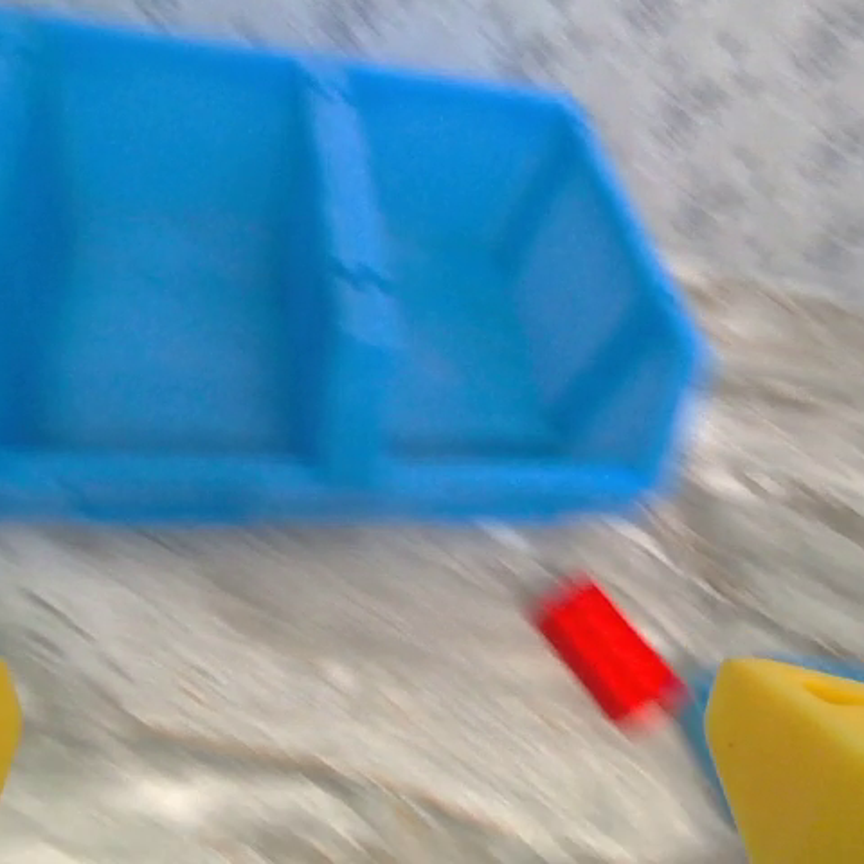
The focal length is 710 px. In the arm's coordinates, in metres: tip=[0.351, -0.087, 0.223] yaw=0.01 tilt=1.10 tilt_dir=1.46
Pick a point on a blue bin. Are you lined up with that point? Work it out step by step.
Blue bin: pixel (96, 270)
Where the gripper would land if it went straight down: (227, 862)
Gap right in the image: about -0.106 m
Gap up in the image: about 0.287 m
Image right, in the arm's axes = (cos(yaw), sin(yaw)) = (cos(0.01), sin(0.01)) = (1.000, 0.010)
Image up, in the arm's axes = (-sin(yaw), cos(yaw)) = (-0.010, 1.000)
Move = gap right * image right + gap up * image up = -0.106 * (1.000, 0.010) + 0.287 * (-0.010, 1.000) = (-0.109, 0.286) m
New position = tip + move = (0.351, -0.087) + (-0.109, 0.286) = (0.242, 0.199) m
Distance to move = sqrt((-0.109)^2 + 0.286^2) = 0.306 m
Lined up (within 0.02 m)? 0.306 >= 0.02, so no
